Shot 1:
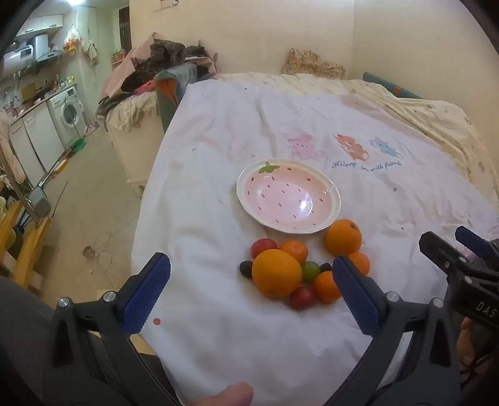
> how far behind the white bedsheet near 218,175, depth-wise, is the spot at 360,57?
35.0 in
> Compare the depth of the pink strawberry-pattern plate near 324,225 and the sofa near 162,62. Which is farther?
the sofa
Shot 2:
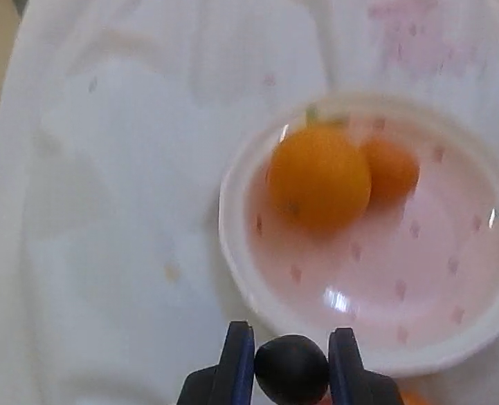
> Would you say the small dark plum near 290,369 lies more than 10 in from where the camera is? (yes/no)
no
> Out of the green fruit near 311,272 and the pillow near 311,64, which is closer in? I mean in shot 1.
the green fruit
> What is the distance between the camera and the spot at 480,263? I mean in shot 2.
9.5 in
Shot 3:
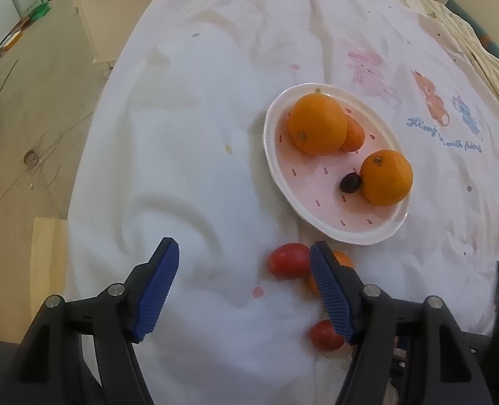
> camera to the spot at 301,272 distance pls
7.3 in
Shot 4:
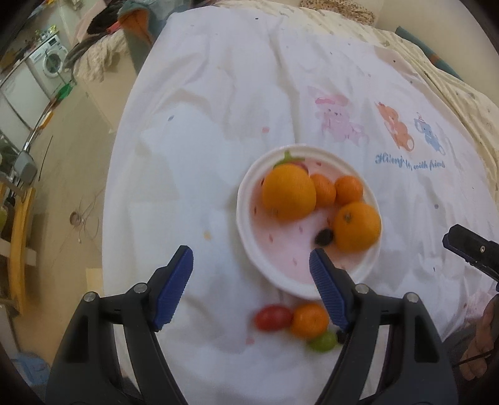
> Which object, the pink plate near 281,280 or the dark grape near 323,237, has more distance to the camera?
the dark grape
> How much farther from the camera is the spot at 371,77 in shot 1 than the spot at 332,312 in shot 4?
42.7 in
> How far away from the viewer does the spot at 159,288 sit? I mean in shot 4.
2.9 in
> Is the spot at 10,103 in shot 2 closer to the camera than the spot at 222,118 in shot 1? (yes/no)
yes
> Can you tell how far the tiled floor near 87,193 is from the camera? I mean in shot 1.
41.3 in
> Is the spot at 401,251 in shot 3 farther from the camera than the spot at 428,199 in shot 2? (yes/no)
no
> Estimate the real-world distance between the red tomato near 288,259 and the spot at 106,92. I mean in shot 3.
10.8 in
